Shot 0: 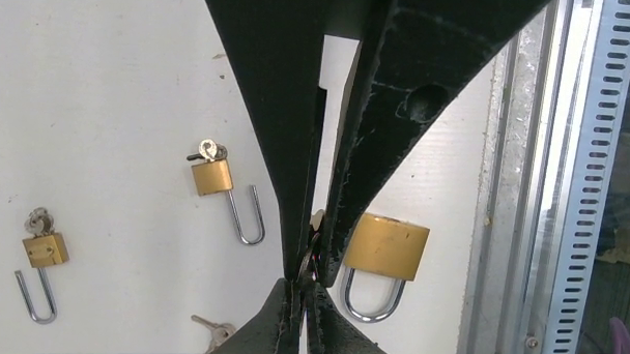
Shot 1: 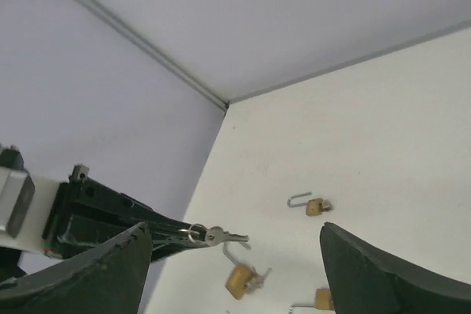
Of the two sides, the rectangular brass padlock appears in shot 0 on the left.
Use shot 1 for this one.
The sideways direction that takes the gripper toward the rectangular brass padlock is right.
